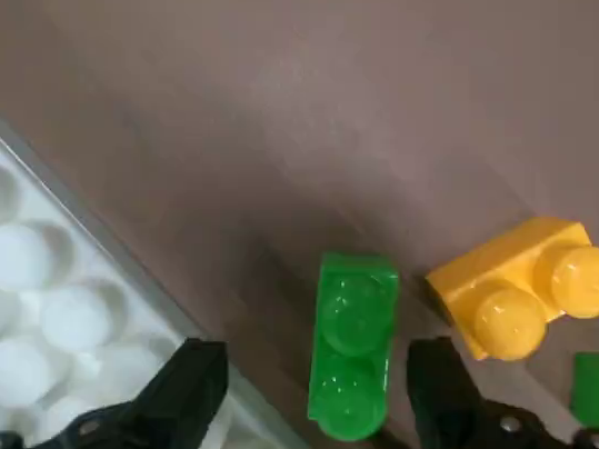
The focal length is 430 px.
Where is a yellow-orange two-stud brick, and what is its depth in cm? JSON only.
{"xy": [528, 297], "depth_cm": 15.2}
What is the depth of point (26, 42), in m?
0.190
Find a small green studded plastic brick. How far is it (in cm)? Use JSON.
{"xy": [350, 355], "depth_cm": 15.0}
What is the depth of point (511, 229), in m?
0.203
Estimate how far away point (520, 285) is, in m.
0.166
